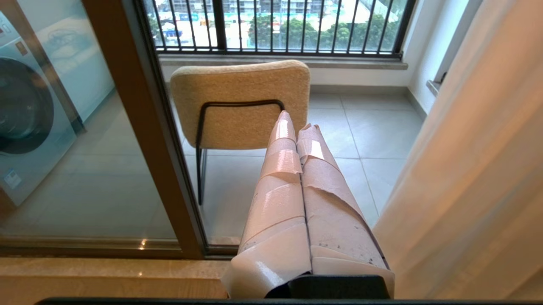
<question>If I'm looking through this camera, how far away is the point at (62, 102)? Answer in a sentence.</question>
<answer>The point at (62, 102) sits about 706 mm away.</answer>
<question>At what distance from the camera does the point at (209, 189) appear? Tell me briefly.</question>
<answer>About 1561 mm from the camera.</answer>
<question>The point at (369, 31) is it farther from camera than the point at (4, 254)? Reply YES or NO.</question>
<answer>YES</answer>
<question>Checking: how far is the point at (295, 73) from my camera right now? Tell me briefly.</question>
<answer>Depth: 1019 mm.</answer>
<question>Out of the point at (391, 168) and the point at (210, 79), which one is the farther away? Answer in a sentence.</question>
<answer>The more distant is the point at (391, 168).</answer>
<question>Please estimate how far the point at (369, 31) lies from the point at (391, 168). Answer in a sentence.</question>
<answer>That's roughly 1125 mm.</answer>
